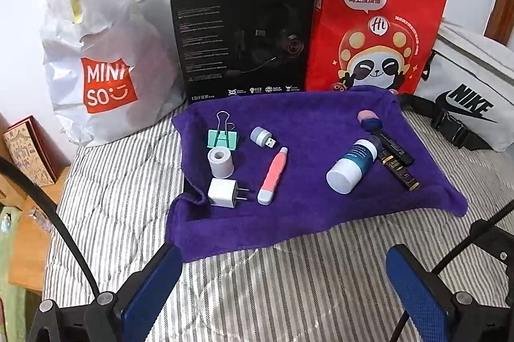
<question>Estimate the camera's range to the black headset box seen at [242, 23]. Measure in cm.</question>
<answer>30.4 centimeters</answer>
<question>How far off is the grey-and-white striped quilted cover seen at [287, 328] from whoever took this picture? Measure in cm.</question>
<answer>20.7 centimeters</answer>
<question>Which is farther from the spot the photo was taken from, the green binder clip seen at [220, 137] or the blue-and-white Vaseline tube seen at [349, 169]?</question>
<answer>the green binder clip</answer>
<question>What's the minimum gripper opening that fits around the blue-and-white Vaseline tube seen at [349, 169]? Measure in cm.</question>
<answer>3.5 centimeters</answer>
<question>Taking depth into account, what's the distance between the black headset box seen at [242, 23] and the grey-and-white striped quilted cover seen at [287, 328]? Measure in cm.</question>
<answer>38.9 centimeters</answer>
